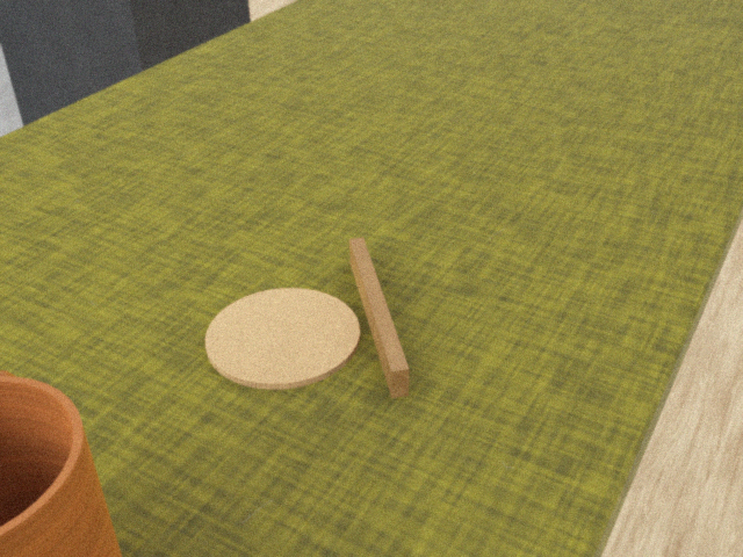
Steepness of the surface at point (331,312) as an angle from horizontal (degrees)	0
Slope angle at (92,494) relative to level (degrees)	90
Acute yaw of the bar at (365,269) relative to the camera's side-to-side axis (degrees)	79
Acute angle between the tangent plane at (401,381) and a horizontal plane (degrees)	90
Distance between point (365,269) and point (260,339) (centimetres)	7.7
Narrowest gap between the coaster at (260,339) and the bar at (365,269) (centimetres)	0.7
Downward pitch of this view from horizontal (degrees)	34
